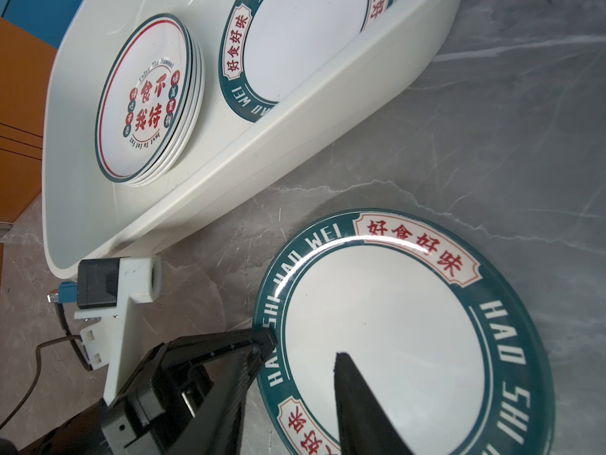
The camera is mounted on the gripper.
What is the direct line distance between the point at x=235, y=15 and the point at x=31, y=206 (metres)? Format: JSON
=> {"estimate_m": 0.667}
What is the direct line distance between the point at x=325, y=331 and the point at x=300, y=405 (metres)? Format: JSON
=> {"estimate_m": 0.054}
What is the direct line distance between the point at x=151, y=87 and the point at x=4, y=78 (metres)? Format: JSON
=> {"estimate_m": 0.271}
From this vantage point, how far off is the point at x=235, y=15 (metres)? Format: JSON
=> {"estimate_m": 0.264}
